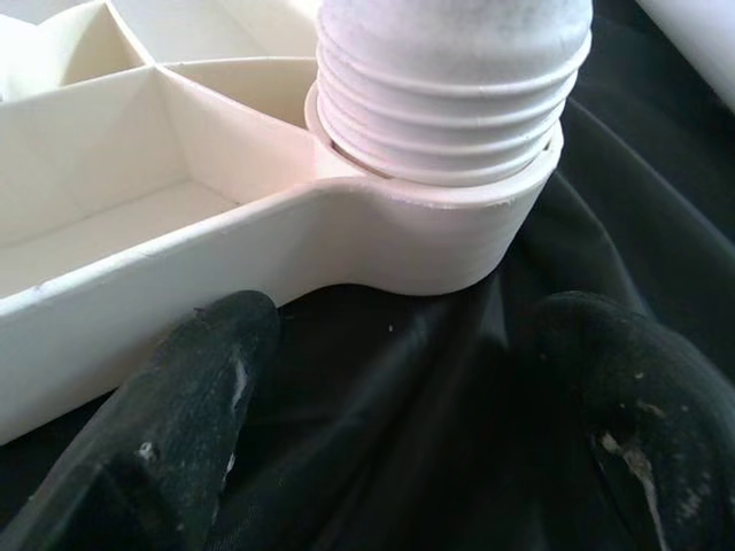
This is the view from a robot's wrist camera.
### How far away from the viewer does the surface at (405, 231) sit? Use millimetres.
Looking through the camera, the surface at (405, 231) is about 96mm away.

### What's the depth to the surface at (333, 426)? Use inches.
The camera is separated from the surface at (333, 426) by 3.7in.

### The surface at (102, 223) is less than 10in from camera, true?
yes

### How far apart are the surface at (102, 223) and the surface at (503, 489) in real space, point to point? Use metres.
Taking depth into account, the surface at (102, 223) and the surface at (503, 489) are 0.122m apart.

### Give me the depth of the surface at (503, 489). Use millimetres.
Looking through the camera, the surface at (503, 489) is about 91mm away.

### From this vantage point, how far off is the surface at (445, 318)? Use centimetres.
Looking through the camera, the surface at (445, 318) is about 11.5cm away.

